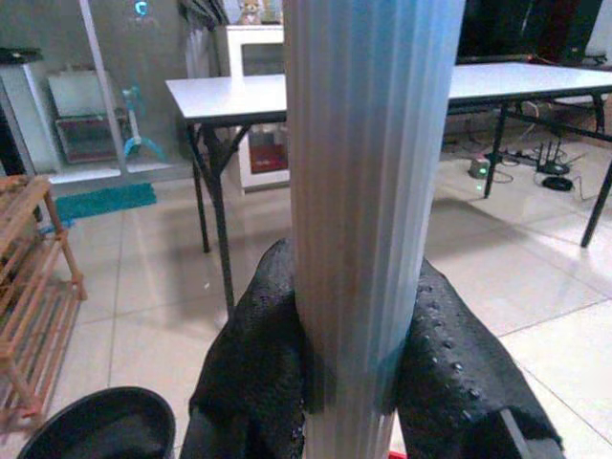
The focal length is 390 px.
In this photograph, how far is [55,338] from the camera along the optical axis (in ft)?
3.831

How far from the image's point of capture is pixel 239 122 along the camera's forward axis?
908 mm

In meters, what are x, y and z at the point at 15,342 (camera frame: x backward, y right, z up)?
(-0.846, -0.636, -0.253)

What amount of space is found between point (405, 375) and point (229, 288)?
39.38 inches

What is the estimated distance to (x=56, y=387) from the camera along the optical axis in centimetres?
102.3

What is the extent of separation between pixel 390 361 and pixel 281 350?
0.062 ft

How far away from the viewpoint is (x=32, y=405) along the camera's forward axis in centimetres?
86.9

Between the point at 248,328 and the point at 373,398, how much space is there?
27 millimetres

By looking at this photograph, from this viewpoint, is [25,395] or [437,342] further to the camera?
[25,395]

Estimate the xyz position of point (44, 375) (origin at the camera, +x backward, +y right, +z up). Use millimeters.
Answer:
(-1047, -710, -402)

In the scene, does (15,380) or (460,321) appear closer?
(460,321)

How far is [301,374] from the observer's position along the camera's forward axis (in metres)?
0.065

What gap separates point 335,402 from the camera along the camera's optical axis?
0.238ft

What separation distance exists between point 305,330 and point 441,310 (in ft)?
0.077

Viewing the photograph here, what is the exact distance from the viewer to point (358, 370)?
0.216 feet

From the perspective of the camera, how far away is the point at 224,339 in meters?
0.064

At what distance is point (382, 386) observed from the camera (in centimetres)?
6.9

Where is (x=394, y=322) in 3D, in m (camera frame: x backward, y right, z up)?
(-0.062, 0.014, -0.015)
